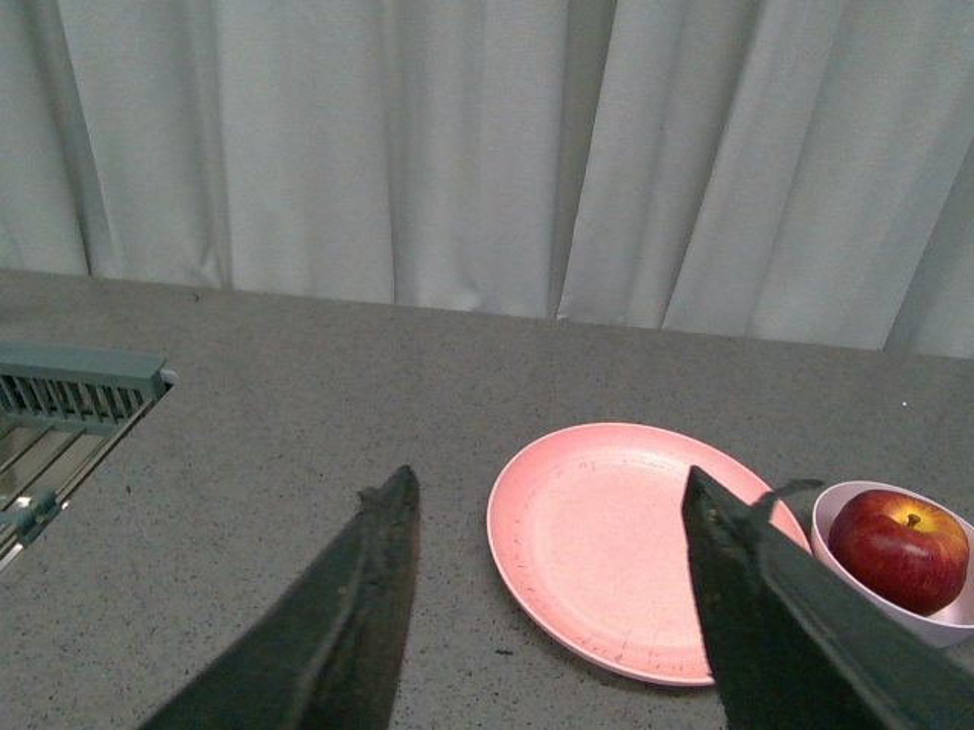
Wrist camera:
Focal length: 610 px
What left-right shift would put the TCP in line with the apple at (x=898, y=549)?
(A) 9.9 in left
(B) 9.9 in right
(B) 9.9 in right
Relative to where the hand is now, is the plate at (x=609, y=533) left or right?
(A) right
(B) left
(A) right
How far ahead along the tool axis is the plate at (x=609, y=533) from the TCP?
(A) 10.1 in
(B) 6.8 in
(A) 10.1 in
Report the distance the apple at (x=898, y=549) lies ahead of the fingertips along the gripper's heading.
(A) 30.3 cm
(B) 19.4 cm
(B) 19.4 cm
